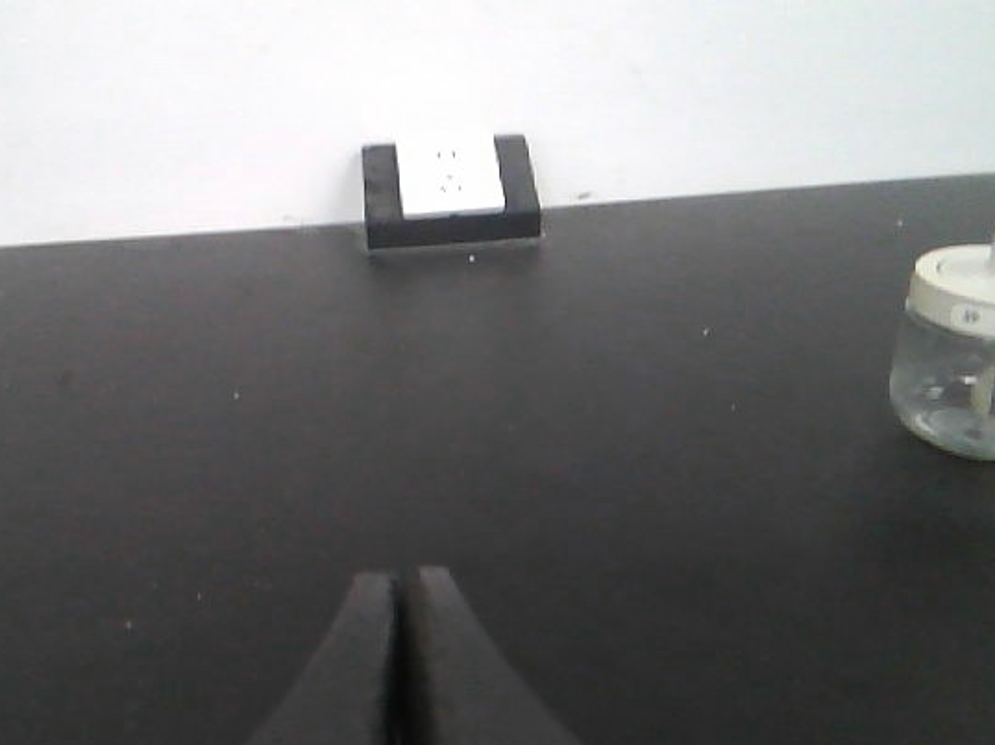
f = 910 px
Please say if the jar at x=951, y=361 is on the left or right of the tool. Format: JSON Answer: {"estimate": "right"}
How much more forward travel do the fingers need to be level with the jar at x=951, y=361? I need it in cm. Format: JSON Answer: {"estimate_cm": 27.7}
